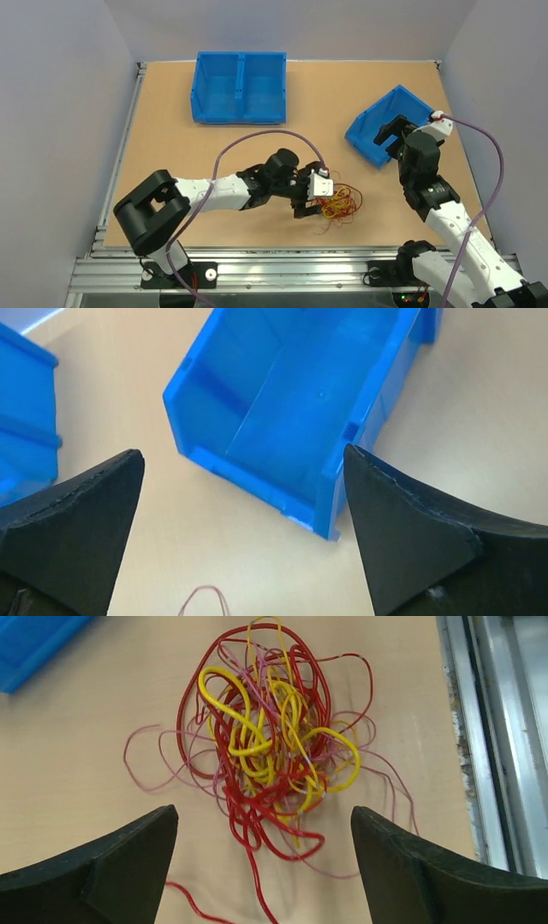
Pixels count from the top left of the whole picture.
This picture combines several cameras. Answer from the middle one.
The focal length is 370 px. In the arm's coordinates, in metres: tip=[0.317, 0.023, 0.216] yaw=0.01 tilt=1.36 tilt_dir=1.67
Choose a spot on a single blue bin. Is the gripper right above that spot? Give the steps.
Single blue bin: at (328, 369)
Where the gripper would land: (318, 508)
Error right in the image ≈ 0.004 m
Error up in the image ≈ 0.148 m
Image right, in the arm's axes = (cos(yaw), sin(yaw)) = (cos(0.01), sin(0.01)) = (1.000, 0.010)
Image up, in the arm's axes = (-sin(yaw), cos(yaw)) = (-0.010, 1.000)
Move = error right · image right + error up · image up = 0.004 · (1.000, 0.010) + 0.148 · (-0.010, 1.000) = (0.003, 0.148) m
New position = tip + move = (0.317, 0.023) + (0.003, 0.148) = (0.320, 0.171) m
Distance to move = √(0.003² + 0.148²) = 0.148 m
Lined up (within 0.02 m)? 0.148 ≥ 0.02, so no
